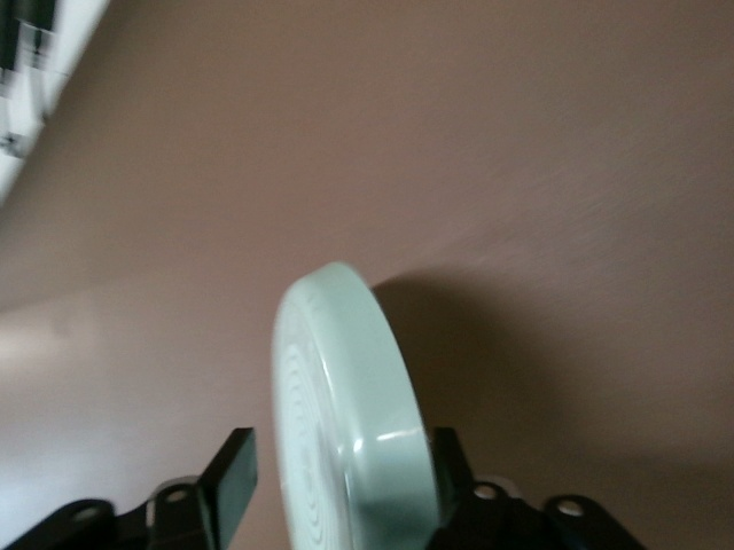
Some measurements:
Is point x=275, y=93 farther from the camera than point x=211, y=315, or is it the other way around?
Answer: point x=211, y=315
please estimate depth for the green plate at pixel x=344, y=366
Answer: roughly 0.143 m
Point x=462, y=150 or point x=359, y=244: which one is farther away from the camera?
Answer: point x=359, y=244
